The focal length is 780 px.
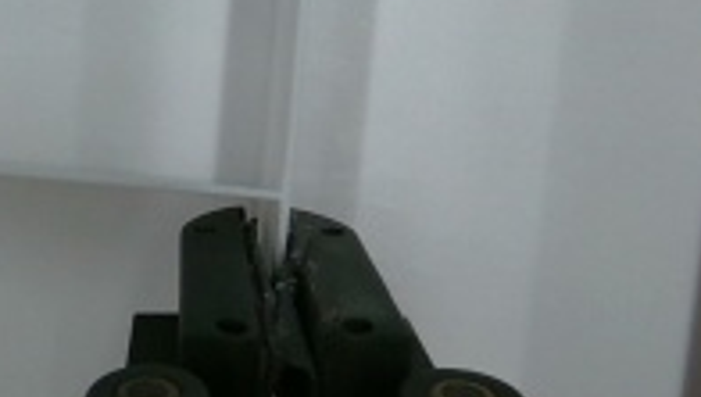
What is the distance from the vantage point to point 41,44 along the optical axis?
120 millimetres

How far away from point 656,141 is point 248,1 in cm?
7.0

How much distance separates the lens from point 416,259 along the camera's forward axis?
13.3cm

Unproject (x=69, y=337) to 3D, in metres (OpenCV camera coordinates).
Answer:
(-0.046, 0.023, 0.122)

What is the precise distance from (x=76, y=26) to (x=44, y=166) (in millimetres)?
23

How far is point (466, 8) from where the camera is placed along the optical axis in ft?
0.434

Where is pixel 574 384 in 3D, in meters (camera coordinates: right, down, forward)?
(0.036, 0.031, 0.138)

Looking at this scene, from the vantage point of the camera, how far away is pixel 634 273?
13.9cm

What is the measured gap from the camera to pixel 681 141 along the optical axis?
13.9cm

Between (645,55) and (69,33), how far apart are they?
93 millimetres

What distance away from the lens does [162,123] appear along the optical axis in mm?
124

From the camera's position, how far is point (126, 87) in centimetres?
12.3

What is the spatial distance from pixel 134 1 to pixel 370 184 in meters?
0.048

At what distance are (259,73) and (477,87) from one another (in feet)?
0.116

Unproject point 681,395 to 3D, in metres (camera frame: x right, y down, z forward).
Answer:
(0.054, 0.033, 0.141)

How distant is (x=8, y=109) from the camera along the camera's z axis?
0.119 m

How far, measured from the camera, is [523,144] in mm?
135

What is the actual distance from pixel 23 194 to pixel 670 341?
110 mm
